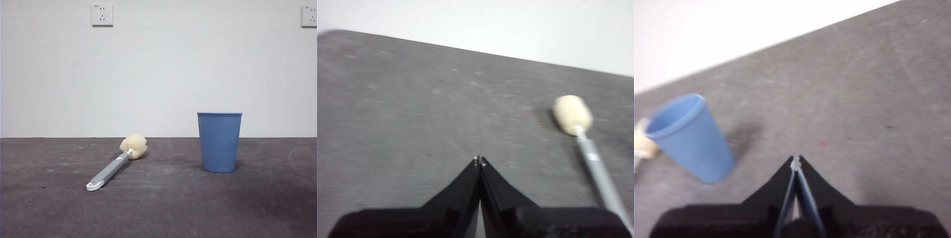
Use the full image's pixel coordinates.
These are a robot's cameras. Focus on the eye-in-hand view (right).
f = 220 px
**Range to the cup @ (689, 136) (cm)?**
26.5 centimeters

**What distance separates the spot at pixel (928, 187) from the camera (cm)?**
21.0 centimeters

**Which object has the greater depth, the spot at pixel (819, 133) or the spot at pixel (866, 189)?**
the spot at pixel (819, 133)

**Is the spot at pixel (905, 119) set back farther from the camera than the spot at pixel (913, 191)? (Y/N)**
Y

